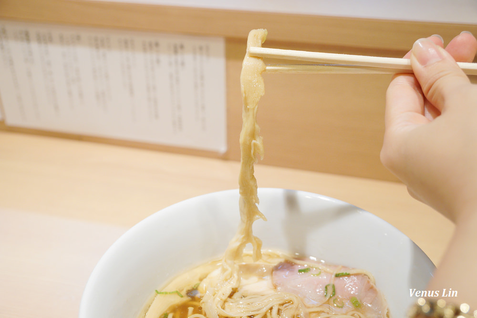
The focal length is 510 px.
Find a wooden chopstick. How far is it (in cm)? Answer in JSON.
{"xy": [325, 68], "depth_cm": 32.2}
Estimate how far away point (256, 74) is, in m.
0.314
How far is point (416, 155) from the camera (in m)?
0.270
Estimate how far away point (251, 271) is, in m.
0.387
